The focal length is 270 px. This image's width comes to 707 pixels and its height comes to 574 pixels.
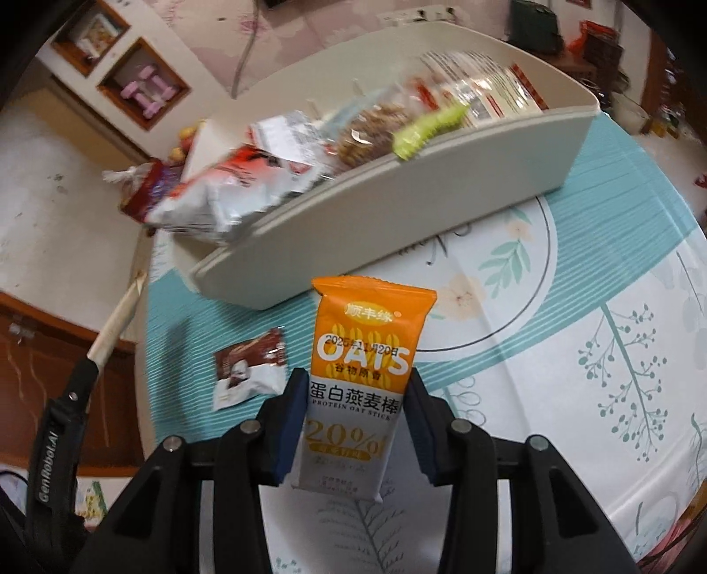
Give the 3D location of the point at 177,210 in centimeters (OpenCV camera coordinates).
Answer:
(-11.4, -6.0, 13.9)

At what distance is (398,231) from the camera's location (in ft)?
0.541

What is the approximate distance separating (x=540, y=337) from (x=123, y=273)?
237.8cm

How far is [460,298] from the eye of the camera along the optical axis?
0.166m

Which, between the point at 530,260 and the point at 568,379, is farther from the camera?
the point at 530,260

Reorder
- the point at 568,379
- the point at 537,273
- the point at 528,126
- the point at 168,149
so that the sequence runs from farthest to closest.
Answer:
the point at 168,149 → the point at 537,273 → the point at 568,379 → the point at 528,126

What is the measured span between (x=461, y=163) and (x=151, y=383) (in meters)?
0.379

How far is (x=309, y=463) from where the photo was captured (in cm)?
10.1

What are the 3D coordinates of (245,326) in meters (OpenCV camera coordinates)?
(-0.094, 0.019, 0.221)

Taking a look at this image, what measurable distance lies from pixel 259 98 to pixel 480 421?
0.398 meters

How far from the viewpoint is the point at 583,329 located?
0.422 ft

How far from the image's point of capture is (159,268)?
1.050ft

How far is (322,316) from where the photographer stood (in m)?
0.105

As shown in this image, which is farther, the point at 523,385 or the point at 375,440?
the point at 523,385

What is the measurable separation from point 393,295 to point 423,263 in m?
0.089

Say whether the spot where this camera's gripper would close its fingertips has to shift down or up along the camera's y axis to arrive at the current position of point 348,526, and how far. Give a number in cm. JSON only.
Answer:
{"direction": "down", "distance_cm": 11.7}

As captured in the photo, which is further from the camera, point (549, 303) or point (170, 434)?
point (170, 434)

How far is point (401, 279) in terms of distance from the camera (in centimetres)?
18.4

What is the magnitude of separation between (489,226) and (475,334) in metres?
0.081

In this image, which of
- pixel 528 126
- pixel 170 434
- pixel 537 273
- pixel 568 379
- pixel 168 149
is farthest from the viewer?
pixel 168 149

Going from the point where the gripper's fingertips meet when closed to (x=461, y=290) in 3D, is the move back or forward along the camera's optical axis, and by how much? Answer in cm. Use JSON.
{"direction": "forward", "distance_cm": 3.8}

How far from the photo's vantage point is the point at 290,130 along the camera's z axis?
19.3 cm

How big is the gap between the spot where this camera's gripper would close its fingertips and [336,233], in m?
0.082

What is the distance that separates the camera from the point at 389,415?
0.332 ft

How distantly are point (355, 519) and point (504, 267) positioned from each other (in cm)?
19.9

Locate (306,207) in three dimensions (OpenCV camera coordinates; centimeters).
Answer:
(-2.4, -4.8, 12.8)

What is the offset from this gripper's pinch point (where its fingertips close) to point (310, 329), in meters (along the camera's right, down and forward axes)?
(-0.033, -0.018, 0.068)
